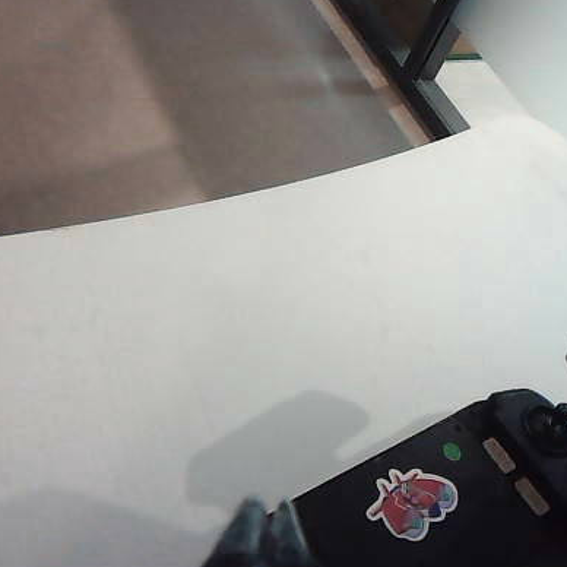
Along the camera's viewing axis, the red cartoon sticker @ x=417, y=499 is 32.5 centimeters out.
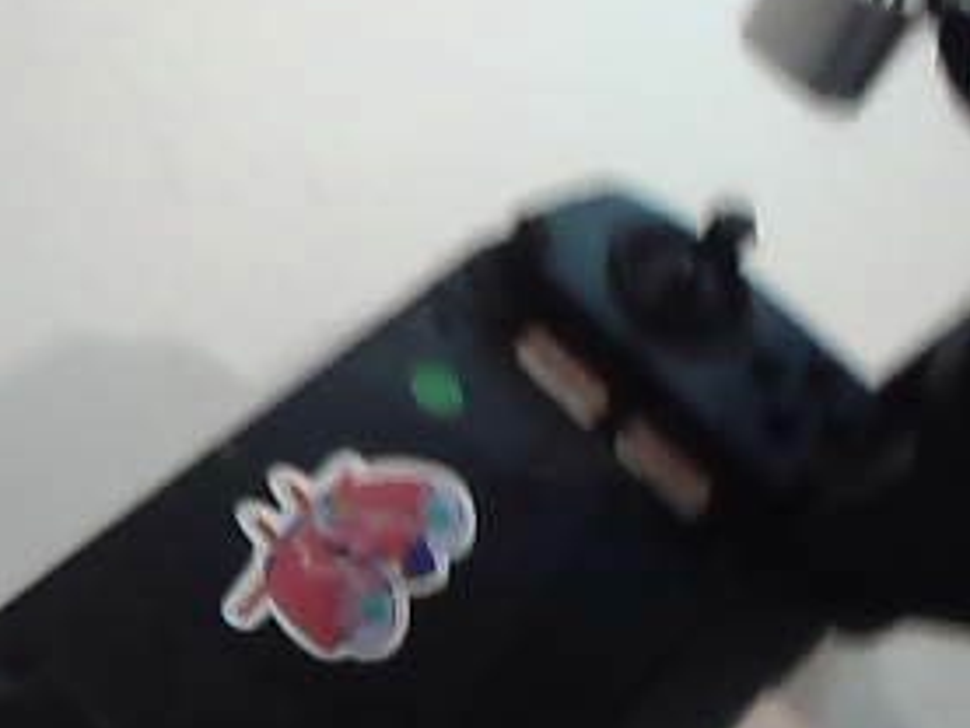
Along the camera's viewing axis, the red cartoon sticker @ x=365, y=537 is 25.7 centimeters out.
